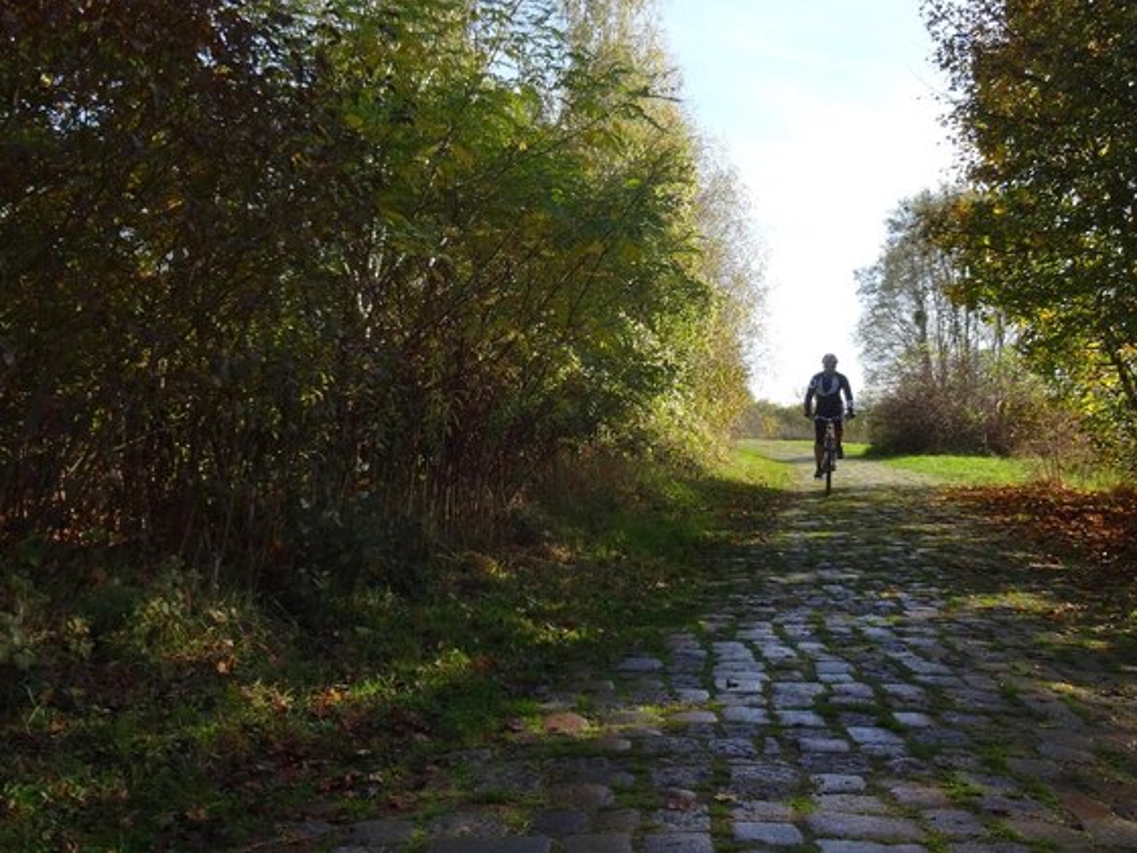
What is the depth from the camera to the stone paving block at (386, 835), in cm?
387.9
